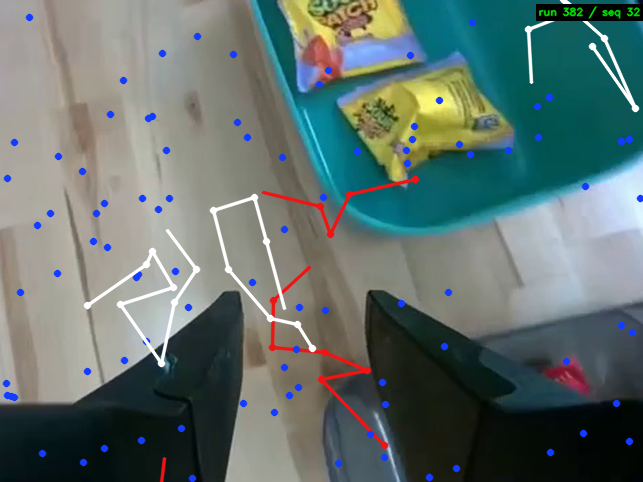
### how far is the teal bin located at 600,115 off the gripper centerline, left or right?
right: 5.4 inches

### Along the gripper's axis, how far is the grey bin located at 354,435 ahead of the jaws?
3.1 inches

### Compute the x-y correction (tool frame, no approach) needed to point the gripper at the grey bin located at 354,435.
right: 1.2 inches, then down: 4.5 inches

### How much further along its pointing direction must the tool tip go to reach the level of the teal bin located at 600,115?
4.2 inches

